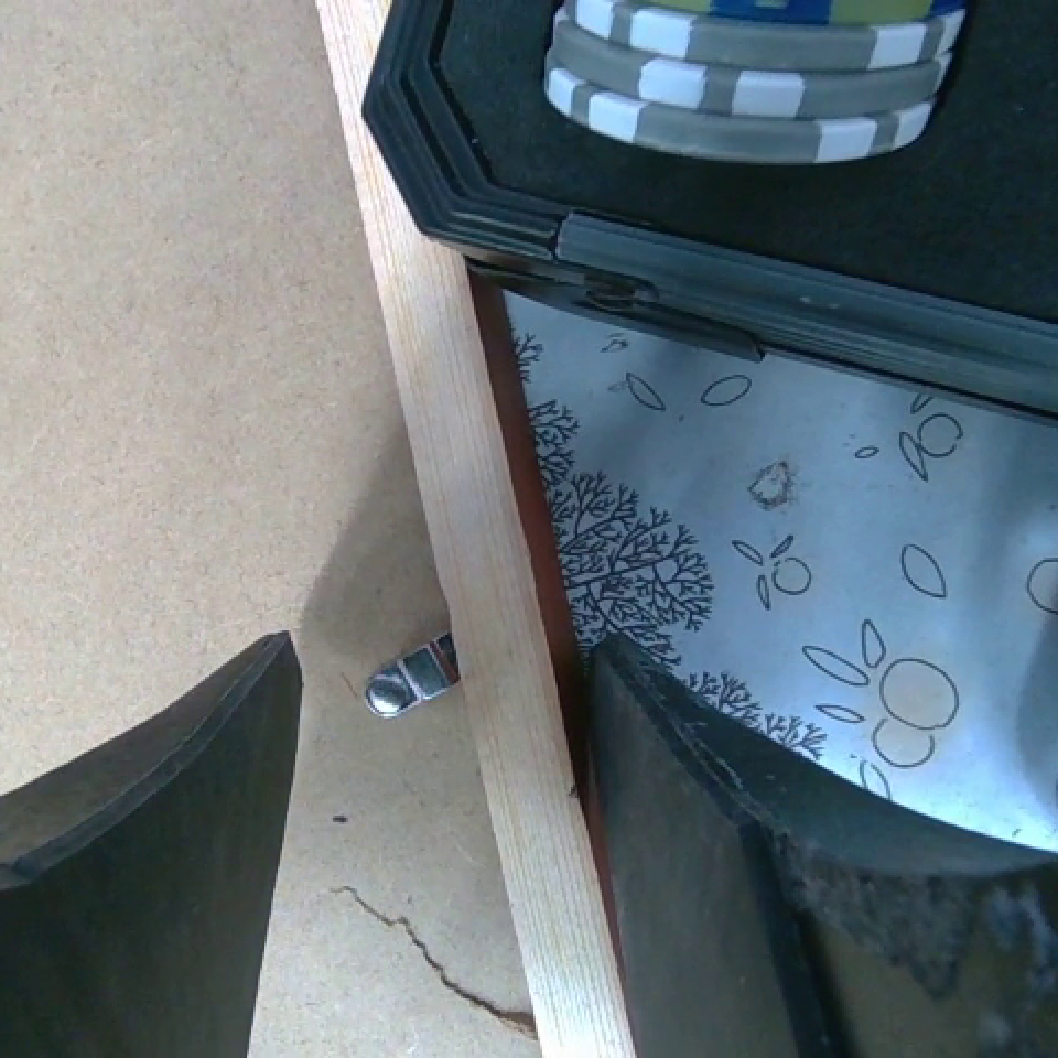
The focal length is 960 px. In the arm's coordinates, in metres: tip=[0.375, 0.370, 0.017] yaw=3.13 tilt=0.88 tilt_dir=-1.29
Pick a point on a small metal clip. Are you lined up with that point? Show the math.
Small metal clip: at (413, 682)
Where the gripper would land if lowered straight down: (443, 655)
Gap right in the image ≈ -0.005 m
Gap up in the image ≈ -0.004 m
Image right, in the arm's axes = (cos(yaw), sin(yaw)) = (cos(3.13), sin(3.13)) = (-1.000, 0.012)
Image up, in the arm's axes = (-sin(yaw), cos(yaw)) = (-0.012, -1.000)
Move = gap right × image right + gap up × image up = -0.005 × (-1.000, 0.012) + (-0.004) × (-0.012, -1.000) = (0.005, 0.004) m
Goal = tip + move = (0.375, 0.370) + (0.005, 0.004) = (0.380, 0.374) m
Distance to move = √(0.005² + 0.004²) = 0.006 m
Lined up (within 0.02 m)? 0.006 < 0.02, so yes
